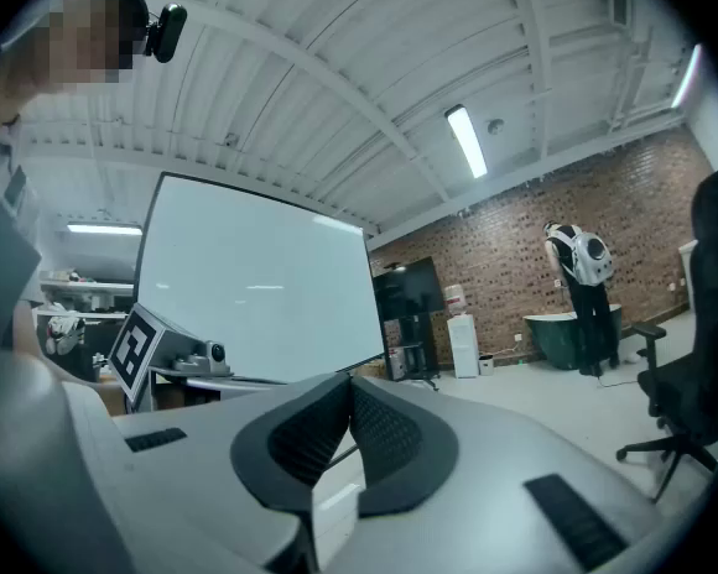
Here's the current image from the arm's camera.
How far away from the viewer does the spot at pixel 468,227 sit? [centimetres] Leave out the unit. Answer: 261.7
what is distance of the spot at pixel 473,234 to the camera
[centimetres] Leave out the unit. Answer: 257.1
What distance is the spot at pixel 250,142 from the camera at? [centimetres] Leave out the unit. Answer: 141.9
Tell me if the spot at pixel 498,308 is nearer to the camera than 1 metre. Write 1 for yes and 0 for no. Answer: 0
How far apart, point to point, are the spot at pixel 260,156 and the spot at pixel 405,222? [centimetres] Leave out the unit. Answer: 258.3
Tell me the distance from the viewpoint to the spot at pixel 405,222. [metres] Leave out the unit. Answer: 3.337
